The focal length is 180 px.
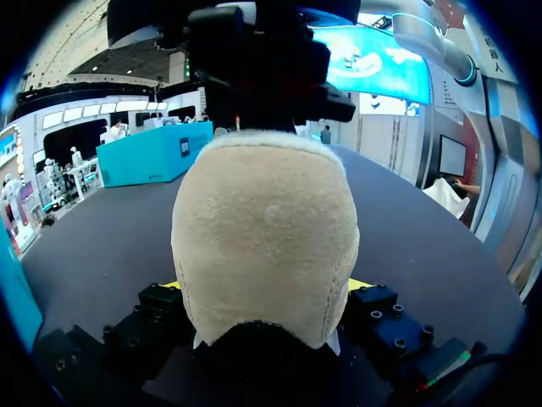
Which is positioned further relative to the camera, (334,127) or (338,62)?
(334,127)

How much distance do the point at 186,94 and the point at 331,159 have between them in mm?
6699

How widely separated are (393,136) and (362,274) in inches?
159.70

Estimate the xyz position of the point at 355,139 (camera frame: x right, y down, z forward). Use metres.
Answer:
(2.468, -1.959, 4.482)

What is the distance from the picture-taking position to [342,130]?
5030 millimetres

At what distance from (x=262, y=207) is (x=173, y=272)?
0.150m

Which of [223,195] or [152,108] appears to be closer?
[223,195]

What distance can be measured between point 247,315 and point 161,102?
723.5 centimetres

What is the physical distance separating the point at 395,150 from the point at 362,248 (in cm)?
397.2

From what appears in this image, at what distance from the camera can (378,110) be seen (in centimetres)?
317.2

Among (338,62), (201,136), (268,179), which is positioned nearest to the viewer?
(268,179)

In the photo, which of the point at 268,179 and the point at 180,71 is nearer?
the point at 268,179

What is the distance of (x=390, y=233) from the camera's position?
0.198 metres

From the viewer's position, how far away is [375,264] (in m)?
0.154

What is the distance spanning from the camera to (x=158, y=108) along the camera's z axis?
4846 millimetres

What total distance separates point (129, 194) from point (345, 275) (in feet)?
1.520

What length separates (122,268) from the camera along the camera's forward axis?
14.2 centimetres

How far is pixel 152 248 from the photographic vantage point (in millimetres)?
179

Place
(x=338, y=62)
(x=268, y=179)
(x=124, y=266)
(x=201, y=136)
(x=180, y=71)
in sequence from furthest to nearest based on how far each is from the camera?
(x=180, y=71)
(x=338, y=62)
(x=201, y=136)
(x=124, y=266)
(x=268, y=179)

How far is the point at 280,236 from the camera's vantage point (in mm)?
49

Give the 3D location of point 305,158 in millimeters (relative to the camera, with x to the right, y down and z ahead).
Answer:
(11, -14, 51)

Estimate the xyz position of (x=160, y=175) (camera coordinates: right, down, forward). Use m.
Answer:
(-0.272, -0.079, 0.384)

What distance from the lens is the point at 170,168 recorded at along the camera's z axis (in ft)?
1.278
